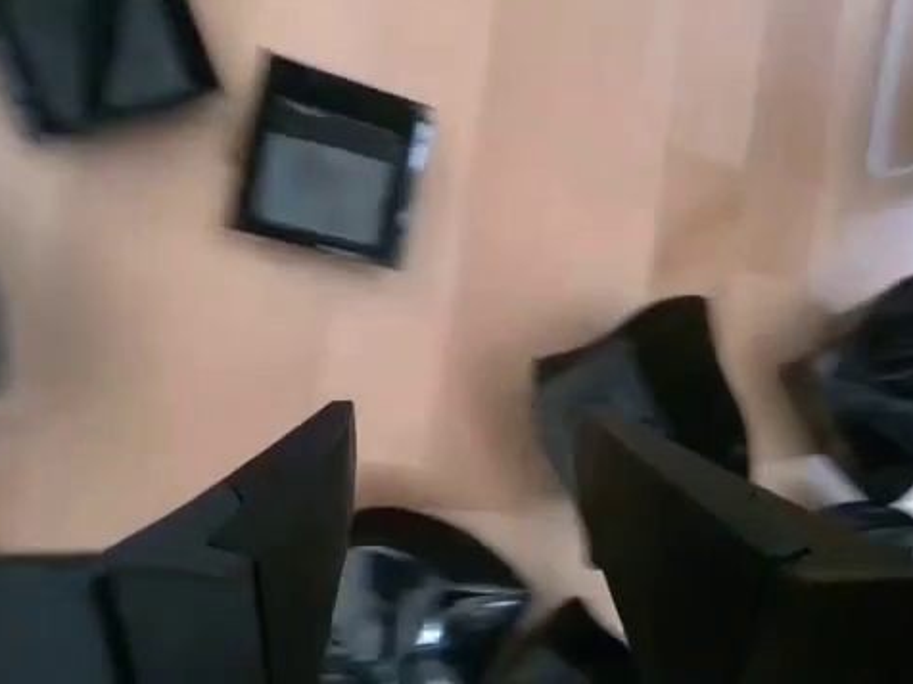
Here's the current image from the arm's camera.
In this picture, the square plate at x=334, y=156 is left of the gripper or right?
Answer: left
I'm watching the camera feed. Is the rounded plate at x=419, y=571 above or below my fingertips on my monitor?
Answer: below
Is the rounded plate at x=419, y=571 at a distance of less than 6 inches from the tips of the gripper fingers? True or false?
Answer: true
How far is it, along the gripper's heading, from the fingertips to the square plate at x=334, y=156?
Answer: 125 millimeters
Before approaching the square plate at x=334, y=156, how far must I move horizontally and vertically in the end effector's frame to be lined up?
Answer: 36 millimeters to the left, then 39 millimeters up
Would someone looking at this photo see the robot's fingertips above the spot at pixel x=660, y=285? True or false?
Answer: false
